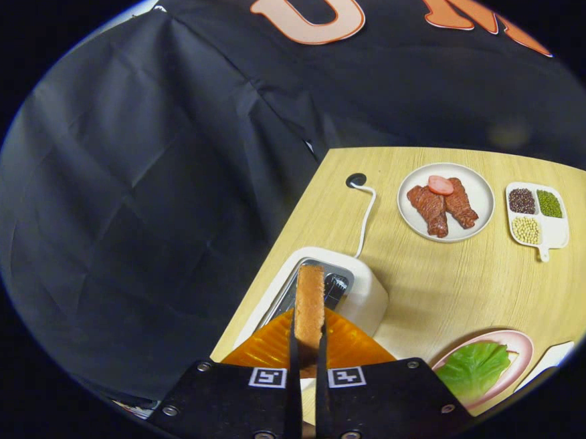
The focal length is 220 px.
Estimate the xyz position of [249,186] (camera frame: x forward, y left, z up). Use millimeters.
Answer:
(897, 181, 157)

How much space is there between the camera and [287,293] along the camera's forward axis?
0.259 m

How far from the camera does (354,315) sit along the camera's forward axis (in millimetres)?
194

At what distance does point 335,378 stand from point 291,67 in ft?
2.839

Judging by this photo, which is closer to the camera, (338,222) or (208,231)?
(338,222)

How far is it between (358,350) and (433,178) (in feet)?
1.407

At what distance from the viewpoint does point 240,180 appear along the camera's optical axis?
864 mm

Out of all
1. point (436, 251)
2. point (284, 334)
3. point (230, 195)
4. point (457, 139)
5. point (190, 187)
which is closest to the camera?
point (284, 334)

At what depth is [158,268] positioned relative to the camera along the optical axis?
66.3 cm

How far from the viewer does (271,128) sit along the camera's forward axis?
81.4 cm

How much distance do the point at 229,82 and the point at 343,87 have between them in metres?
0.419

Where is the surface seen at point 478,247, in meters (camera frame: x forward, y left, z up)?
(0.279, -0.321, -0.056)

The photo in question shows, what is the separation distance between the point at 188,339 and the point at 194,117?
1010mm

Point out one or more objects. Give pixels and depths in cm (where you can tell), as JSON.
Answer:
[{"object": "toaster", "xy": [367, 294], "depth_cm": 20.2}, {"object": "pink plate", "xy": [520, 347]}]

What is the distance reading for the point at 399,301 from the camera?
31.3 centimetres

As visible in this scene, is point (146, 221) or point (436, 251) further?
point (146, 221)

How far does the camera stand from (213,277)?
0.823 meters

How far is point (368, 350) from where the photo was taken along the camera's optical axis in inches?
3.21
